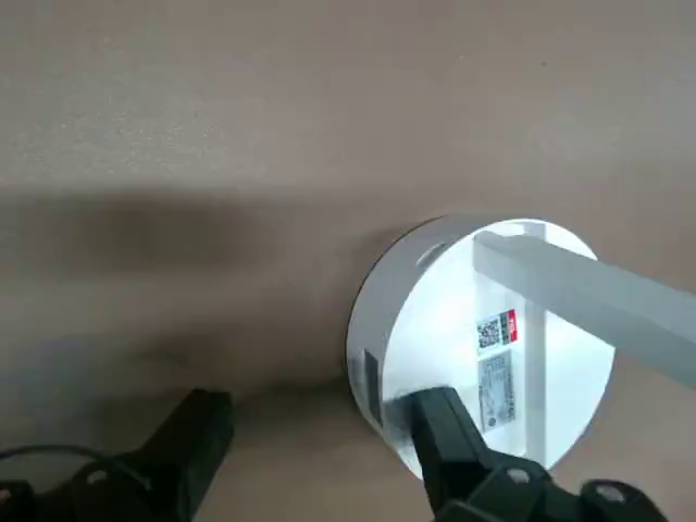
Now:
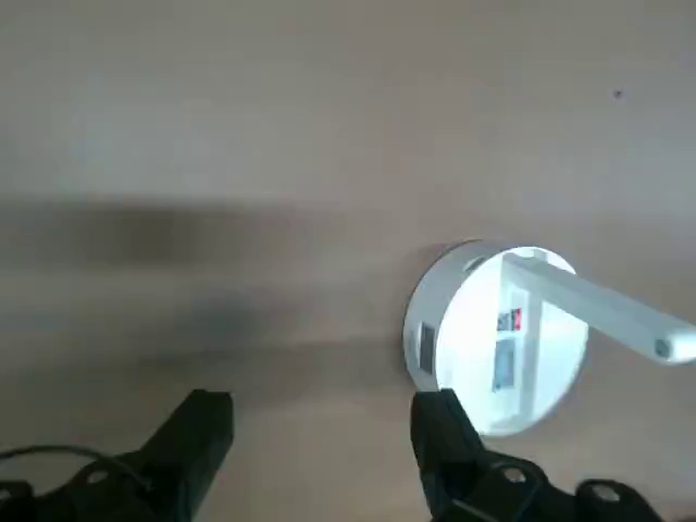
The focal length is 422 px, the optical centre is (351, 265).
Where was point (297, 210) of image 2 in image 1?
[151, 201]
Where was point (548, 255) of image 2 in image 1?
[547, 228]
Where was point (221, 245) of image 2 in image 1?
[30, 266]
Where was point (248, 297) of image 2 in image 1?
[91, 339]
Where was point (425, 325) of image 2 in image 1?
[368, 353]
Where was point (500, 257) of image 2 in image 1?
[471, 240]
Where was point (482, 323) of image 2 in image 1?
[453, 341]
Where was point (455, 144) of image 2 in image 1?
[392, 80]
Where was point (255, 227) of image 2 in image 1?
[83, 234]
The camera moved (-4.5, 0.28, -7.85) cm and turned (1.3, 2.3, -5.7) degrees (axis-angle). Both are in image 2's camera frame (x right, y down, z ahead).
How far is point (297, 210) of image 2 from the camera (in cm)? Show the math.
Same point in image 1: (151, 201)
Lens distortion: small
With the camera's turn undone = (151, 201) rotated by (-1.3, -2.3, 5.7) degrees = (138, 189)
Disparity in x = 138 - 297 = -159 px
Pixels from centre = 138 - 351 = -213 px
Depth = (focal length * move right - pixels from centre * move ahead) / disparity = (422 * (-4.5) - (-213) * (-7.85)) / (-159) = (-1899 - 1672.05) / (-159) = -3571.05 / (-159) = 22.5 cm
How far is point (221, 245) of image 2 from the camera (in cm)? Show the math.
Same point in image 1: (30, 266)
Lens distortion: small
With the camera's turn undone = (30, 266) rotated by (-1.3, -2.3, 5.7) degrees = (4, 242)
Disparity in x = 4 - 221 = -217 px
Pixels from centre = 4 - 351 = -347 px
Depth = (focal length * move right - pixels from centre * move ahead) / disparity = (422 * (-4.5) - (-347) * (-7.85)) / (-217) = (-1899 - 2723.95) / (-217) = -4622.95 / (-217) = 21.3 cm
